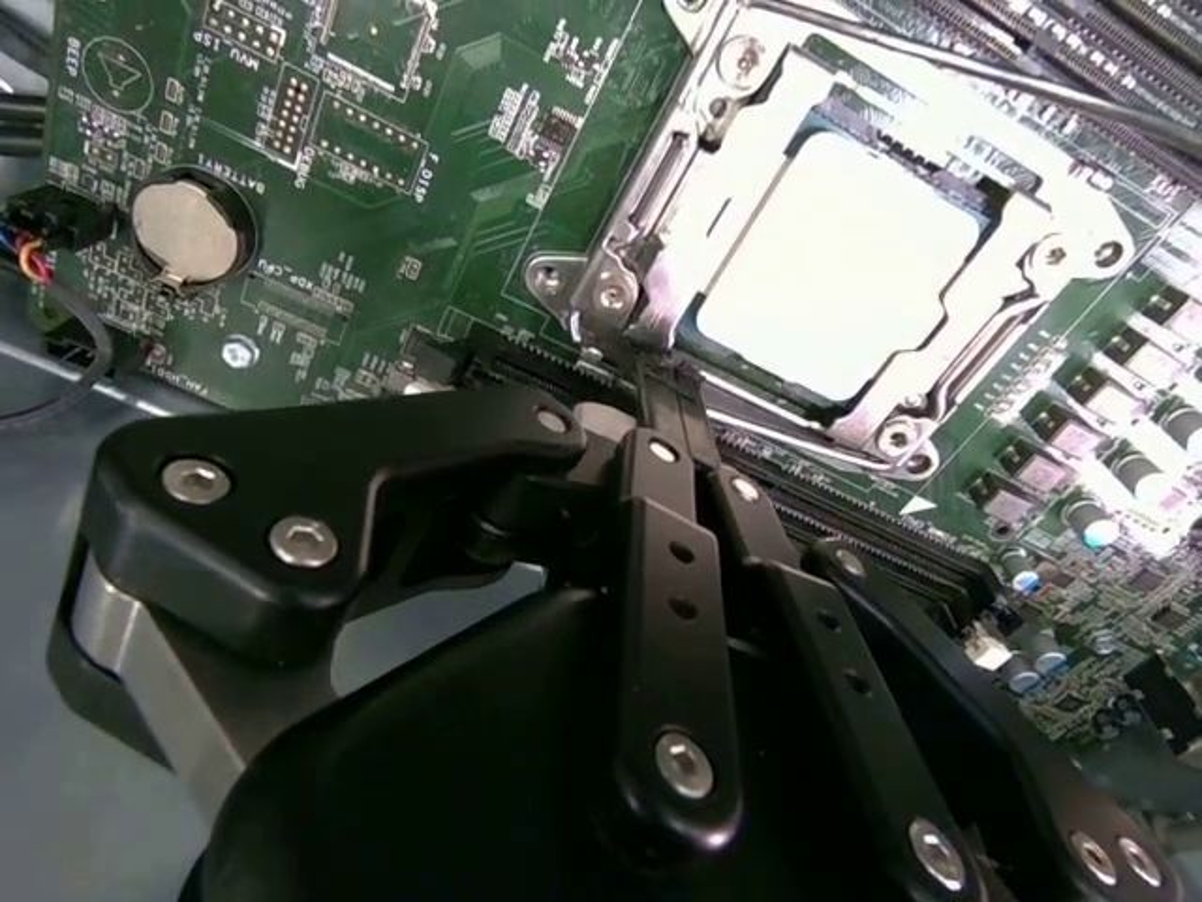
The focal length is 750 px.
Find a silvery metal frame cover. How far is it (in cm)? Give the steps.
Location: (754, 211)
Opposite edges: (763, 405), (919, 63)
Size in pixels = √((919 - 763)² + (405 - 63)²) = 376 px
Physical size ≈ 6.8 cm
Depth = focal length × physical size / size in pixels = 750 × 6.8 / 376 = 13.6 cm
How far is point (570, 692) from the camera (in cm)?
7.6
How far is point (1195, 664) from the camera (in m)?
0.20
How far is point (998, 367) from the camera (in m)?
0.16
